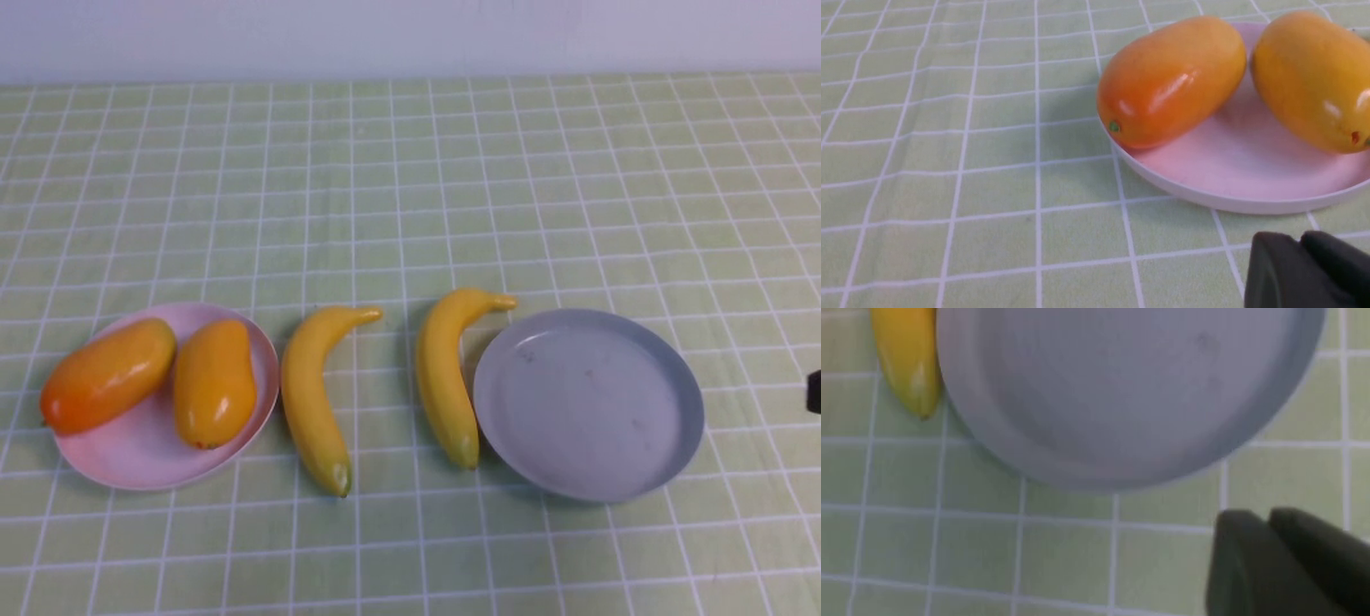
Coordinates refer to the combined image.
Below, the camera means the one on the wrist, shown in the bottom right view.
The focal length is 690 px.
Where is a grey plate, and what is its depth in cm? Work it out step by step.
Pixel: (1131, 319)
Opposite edges: (937, 319), (1324, 319)
Size in the image = 1324 - 937 = 387 px
Actual size ≈ 19.1 cm
Depth = focal length * actual size / size in the image = 690 * 19.1 / 387 = 34.1 cm
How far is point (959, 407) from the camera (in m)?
0.37
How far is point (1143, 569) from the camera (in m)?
0.33
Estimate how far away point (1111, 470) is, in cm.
33.7
